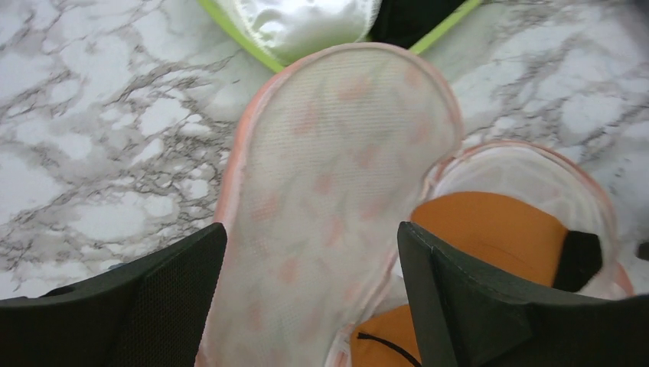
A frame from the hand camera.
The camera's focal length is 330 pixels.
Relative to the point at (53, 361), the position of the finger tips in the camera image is higher.
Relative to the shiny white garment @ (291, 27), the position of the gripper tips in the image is lower.
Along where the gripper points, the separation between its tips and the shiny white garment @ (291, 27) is 8.9 in.
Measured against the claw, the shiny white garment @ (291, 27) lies left.
